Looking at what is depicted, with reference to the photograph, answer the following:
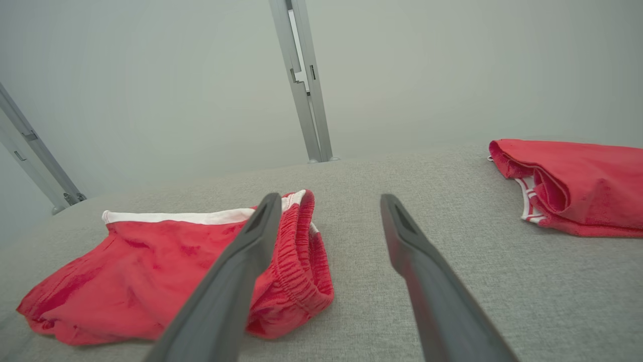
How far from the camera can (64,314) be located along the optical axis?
0.680 feet

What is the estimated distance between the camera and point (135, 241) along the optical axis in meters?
0.29

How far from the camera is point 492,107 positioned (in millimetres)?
631

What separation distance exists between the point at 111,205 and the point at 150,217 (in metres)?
0.23

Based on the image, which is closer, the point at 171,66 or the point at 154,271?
the point at 154,271

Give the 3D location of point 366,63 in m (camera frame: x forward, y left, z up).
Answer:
(0.615, -0.115, 0.291)

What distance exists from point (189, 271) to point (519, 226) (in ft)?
1.04

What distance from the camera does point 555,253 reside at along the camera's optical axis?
201 mm

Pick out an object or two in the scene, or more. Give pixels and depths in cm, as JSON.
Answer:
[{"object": "red garment", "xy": [573, 183], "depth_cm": 20.2}]

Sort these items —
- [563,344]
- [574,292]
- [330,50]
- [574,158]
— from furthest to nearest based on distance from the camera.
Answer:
[330,50] > [574,158] > [574,292] > [563,344]

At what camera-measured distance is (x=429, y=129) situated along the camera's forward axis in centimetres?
67.9

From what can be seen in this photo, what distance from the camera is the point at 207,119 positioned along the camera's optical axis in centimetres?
74.5

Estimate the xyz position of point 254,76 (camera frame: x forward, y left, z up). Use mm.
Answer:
(664, 175, 279)

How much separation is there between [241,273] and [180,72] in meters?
0.78

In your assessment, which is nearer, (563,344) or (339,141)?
(563,344)

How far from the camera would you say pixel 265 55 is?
633 millimetres

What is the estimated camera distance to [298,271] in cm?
16.4

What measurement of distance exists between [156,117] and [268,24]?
45.3 centimetres
